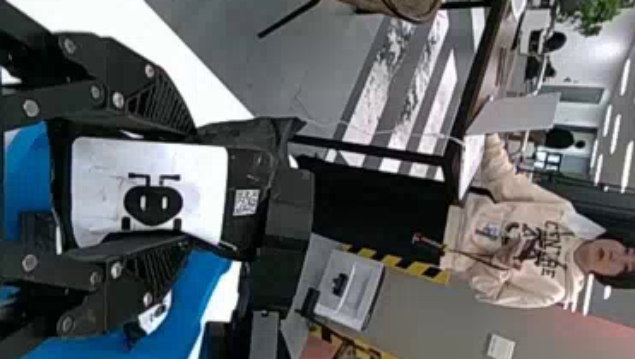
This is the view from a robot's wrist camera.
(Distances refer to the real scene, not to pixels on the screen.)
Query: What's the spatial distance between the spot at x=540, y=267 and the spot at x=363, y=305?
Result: Around 1.3 meters
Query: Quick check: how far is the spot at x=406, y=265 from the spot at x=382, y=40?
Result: Around 1.6 meters
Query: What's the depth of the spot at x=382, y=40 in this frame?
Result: Around 2.8 meters
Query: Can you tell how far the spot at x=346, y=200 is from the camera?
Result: Around 1.8 meters
